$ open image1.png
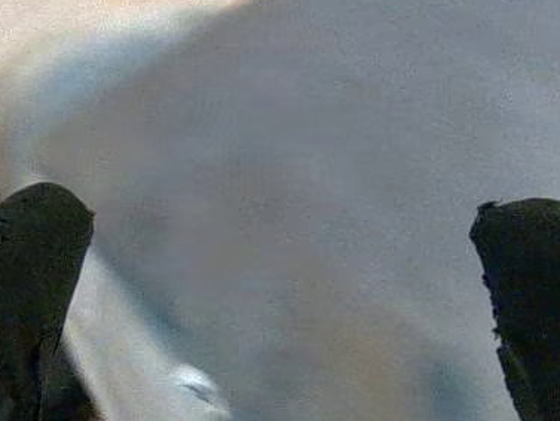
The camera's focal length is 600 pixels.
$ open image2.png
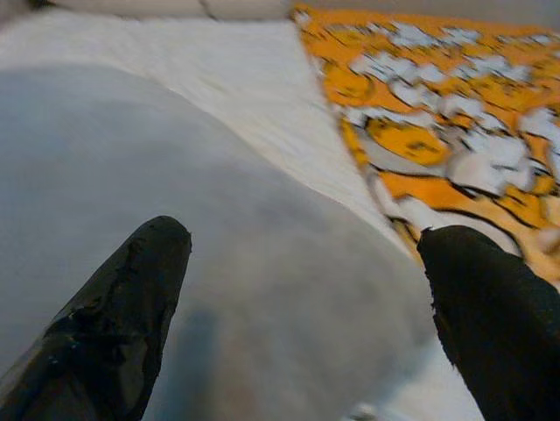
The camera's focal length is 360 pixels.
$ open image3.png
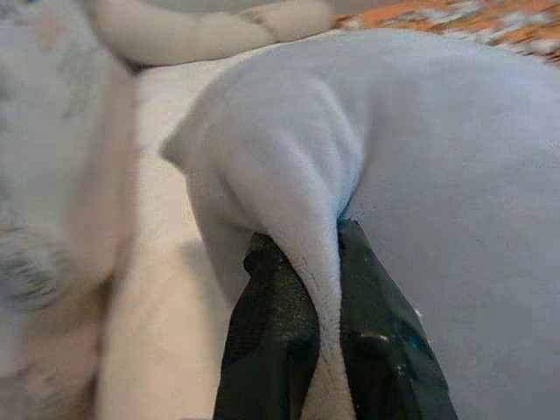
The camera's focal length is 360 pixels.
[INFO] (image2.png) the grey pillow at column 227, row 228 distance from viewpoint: 6.3 inches
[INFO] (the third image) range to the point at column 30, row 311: 9.3 inches
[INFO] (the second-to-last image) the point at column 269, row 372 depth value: 5.3 inches
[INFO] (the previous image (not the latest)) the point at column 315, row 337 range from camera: 5.9 inches
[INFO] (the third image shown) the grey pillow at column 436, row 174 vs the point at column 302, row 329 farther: The grey pillow at column 436, row 174
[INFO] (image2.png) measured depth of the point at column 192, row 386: 4.9 inches
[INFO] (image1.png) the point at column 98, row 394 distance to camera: 13.8 inches
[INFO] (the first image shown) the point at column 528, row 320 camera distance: 3.5 inches
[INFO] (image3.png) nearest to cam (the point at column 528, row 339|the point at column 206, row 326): The point at column 528, row 339
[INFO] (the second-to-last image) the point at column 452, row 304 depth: 3.4 inches
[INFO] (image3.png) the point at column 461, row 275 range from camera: 3.7 inches
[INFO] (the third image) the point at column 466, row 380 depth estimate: 3.0 inches
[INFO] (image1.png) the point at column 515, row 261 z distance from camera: 3.7 inches
